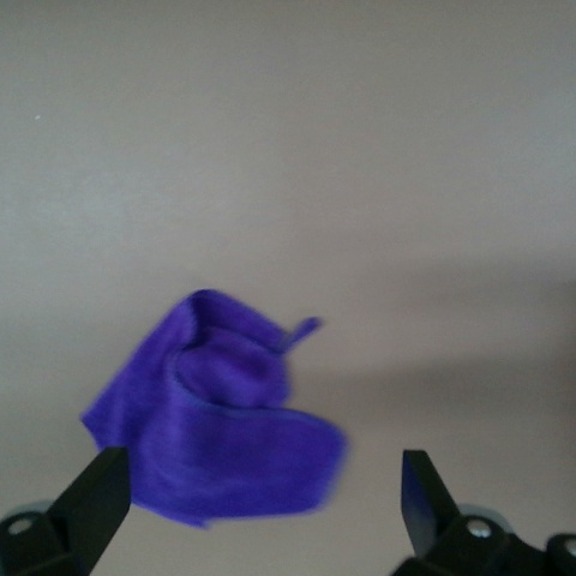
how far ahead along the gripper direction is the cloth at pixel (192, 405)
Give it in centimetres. Around 11.1 cm.
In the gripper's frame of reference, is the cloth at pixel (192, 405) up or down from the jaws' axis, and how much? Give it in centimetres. Down: 2.2 cm.
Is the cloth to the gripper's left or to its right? Left.
